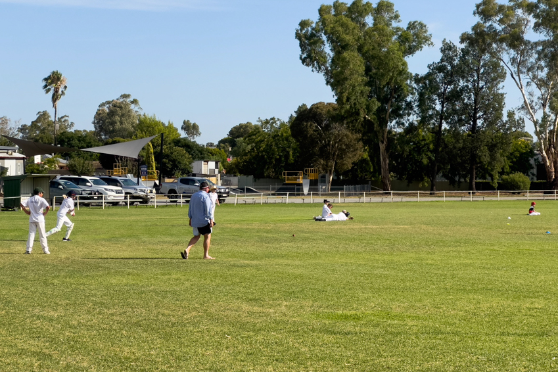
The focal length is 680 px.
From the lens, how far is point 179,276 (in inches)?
491

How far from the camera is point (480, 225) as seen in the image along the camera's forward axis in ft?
88.1

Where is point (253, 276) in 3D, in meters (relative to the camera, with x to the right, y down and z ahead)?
(-0.47, 1.66, 12.44)

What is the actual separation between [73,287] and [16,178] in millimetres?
29589

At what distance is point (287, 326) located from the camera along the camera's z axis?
8.26 m

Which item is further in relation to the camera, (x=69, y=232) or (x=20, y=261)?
(x=69, y=232)

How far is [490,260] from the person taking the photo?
14.8 m

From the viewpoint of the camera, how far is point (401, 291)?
10667 mm

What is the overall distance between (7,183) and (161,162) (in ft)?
72.2

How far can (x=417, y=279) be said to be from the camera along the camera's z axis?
11.9 meters

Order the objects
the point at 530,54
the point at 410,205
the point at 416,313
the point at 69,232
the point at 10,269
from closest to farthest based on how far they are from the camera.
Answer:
the point at 416,313 < the point at 10,269 < the point at 69,232 < the point at 410,205 < the point at 530,54

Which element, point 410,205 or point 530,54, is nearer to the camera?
point 410,205

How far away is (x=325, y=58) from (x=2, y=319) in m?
65.6

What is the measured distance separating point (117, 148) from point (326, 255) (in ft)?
99.6

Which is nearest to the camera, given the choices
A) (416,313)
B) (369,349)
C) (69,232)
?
(369,349)

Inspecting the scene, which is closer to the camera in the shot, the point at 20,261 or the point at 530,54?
the point at 20,261

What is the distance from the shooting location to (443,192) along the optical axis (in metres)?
63.8

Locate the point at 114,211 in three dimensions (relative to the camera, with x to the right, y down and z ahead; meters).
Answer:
(-8.85, 1.40, 36.66)

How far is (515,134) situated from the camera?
2953 inches

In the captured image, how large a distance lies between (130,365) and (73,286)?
506 centimetres

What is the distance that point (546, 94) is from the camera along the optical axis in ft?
223

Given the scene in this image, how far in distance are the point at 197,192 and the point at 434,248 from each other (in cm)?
651

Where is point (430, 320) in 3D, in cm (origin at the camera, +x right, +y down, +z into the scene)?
(192, 170, 849)
